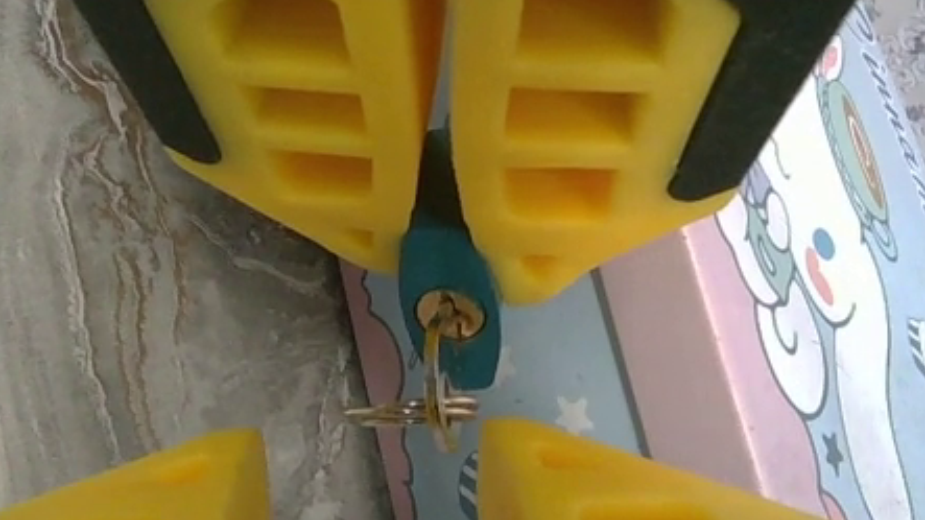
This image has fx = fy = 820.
Is the padlock at (441, 278) located at a straight-line distance of at most 4 cm from the gripper's fingertips?
yes
Should the gripper be moved down or up in the picture so that it moves toward the key at (439, 324)?
up
